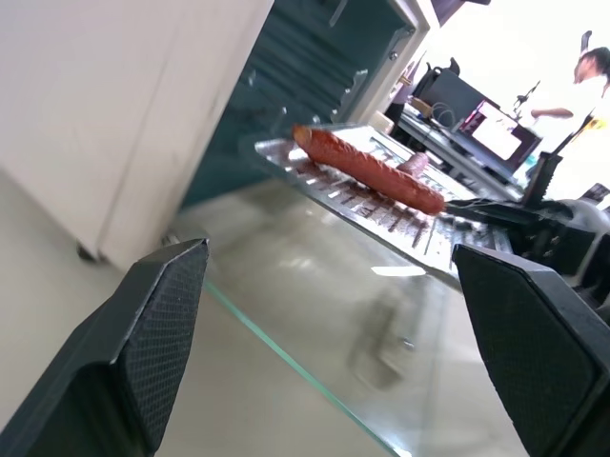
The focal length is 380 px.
Estimate the camera's range to the spot at (570, 292). I need it in cm.
7.1 cm.

For this image, determine the depth of the spot at (256, 24). I need it in cm.
12.3 cm.

Depth to the spot at (289, 92), please. I need it in cm.
41.3 cm.

What is the distance between the camera and the spot at (162, 271) (cm)?
7.5 cm.

How far are the spot at (289, 92) and the spot at (373, 301) from each other (cm)?
25.0 cm.

Say the depth of the spot at (163, 208). I need it in cm.
15.9 cm.

How much distance lies between the spot at (570, 292) and the spot at (163, 208), point to point (cm)?
14.3 cm.

